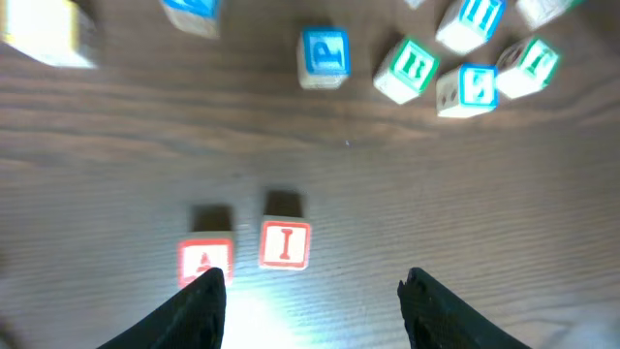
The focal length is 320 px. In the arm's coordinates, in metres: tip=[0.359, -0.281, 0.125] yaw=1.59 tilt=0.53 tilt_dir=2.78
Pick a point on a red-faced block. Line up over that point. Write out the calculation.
Red-faced block: pixel (287, 232)
Where the gripper would land: (274, 233)
Error right in the picture ≈ 0.008 m
Error up in the picture ≈ 0.000 m
Picture right, in the arm's axes = (cos(yaw), sin(yaw)) = (cos(1.59), sin(1.59)) = (-0.019, 1.000)
Picture up, in the arm's axes = (-sin(yaw), cos(yaw)) = (-1.000, -0.019)
Move = error right × picture right + error up × picture up = 0.008 × (-0.019, 1.000) + 0.000 × (-1.000, -0.019) = (0.000, 0.008) m
Goal = tip + move = (0.359, -0.281) + (0.000, 0.008) = (0.359, -0.273) m
Length of the move = √(0.000² + 0.008²) = 0.008 m
Already lined up (within 0.02 m)? 0.008 < 0.02, so yes
